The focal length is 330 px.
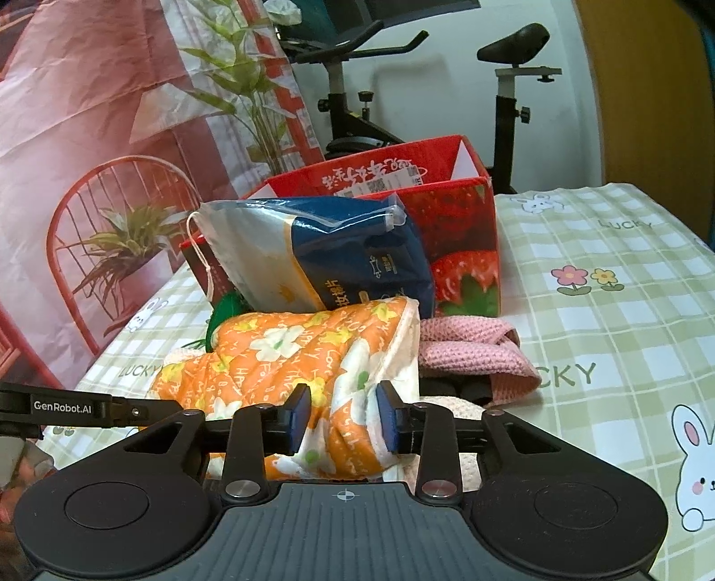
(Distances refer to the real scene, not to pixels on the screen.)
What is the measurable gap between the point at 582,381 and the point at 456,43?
1.282 m

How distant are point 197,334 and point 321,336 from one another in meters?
0.308

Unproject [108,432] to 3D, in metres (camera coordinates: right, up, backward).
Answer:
(-0.282, -0.146, -0.312)

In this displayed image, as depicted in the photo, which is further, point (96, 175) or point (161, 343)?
point (96, 175)

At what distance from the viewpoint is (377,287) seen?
0.225 m

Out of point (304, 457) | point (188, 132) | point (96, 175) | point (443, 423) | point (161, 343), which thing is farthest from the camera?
point (188, 132)

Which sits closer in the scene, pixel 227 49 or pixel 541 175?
pixel 227 49

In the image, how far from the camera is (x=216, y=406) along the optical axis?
173 millimetres

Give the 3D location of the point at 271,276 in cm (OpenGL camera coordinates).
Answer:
(-5.3, 2.7, -24.6)

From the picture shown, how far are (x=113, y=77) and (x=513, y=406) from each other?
91.8 centimetres

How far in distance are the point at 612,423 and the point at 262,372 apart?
0.735 ft

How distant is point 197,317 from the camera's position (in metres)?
0.465

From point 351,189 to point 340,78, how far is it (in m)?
0.813

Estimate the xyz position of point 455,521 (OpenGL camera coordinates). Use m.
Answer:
(0.020, -0.036, -0.047)

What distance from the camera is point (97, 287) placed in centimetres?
56.8

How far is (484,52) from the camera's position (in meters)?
0.672

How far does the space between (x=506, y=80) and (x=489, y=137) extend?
37.4 cm

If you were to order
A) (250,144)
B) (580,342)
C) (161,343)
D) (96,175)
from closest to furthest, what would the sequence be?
(580,342) → (161,343) → (96,175) → (250,144)

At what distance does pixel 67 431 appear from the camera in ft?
1.095

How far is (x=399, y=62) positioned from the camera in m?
1.043

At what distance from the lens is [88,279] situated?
0.547 meters

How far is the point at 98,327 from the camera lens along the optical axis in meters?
0.579

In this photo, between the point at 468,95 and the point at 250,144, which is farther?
the point at 468,95
